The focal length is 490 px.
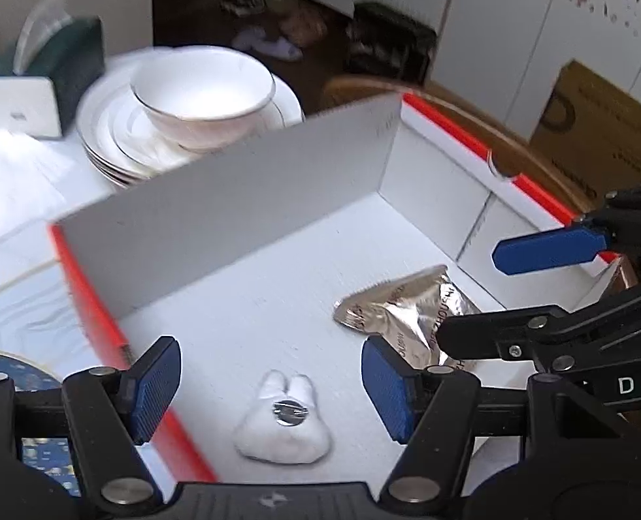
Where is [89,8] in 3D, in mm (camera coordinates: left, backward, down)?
(579, -1029, -643)

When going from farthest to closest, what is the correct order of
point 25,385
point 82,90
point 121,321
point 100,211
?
1. point 82,90
2. point 121,321
3. point 25,385
4. point 100,211

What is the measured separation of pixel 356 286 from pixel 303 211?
71 mm

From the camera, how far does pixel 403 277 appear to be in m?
0.348

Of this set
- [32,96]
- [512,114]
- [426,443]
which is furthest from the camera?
[512,114]

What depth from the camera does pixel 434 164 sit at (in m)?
0.373

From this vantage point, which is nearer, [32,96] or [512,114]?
[32,96]

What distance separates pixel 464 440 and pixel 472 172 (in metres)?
0.297

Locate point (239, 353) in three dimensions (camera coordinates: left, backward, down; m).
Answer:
(0.052, -0.314, 0.062)

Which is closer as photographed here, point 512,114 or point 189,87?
point 189,87

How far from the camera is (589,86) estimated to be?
140.5 cm

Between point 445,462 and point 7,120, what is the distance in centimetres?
49.1

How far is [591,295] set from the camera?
0.289 meters

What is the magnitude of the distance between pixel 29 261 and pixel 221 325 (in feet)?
0.530

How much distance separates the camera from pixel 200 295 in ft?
1.107

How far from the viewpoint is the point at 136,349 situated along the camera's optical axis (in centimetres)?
30.1

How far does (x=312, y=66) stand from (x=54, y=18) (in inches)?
71.28

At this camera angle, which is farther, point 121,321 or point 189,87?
point 189,87

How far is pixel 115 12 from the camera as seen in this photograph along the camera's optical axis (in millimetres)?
1096

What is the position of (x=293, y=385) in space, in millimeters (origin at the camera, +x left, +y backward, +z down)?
(15, -291, 76)

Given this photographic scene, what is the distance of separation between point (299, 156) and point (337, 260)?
90 millimetres

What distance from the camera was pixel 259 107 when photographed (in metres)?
0.354

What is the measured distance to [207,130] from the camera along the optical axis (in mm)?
347
